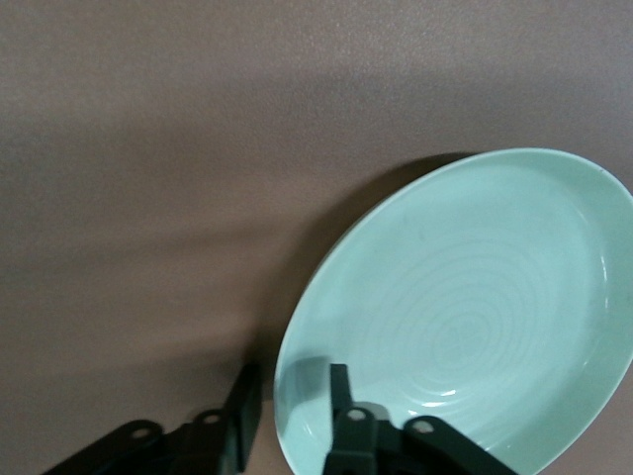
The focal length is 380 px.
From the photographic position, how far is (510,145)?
155mm

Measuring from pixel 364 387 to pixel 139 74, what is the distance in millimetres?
150

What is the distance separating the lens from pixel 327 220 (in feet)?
0.472

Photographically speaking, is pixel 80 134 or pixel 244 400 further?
pixel 244 400

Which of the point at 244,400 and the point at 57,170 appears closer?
the point at 57,170

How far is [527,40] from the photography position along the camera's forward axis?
5.58 inches

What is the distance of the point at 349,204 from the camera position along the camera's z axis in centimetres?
14.4

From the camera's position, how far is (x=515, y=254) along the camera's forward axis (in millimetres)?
173

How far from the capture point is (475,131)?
149mm

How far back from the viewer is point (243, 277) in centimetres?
14.2

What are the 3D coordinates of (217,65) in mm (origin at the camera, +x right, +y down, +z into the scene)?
(-31, -54, 117)

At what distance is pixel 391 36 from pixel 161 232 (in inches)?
3.99

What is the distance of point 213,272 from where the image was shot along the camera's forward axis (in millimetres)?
138

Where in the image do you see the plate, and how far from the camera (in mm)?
(464, 308), 175 mm

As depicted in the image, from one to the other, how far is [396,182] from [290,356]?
0.254 feet

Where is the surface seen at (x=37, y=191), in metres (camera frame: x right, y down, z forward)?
(-0.085, -0.015, 0.115)

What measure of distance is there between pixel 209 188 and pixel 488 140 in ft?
0.357

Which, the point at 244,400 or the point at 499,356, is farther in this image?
the point at 499,356
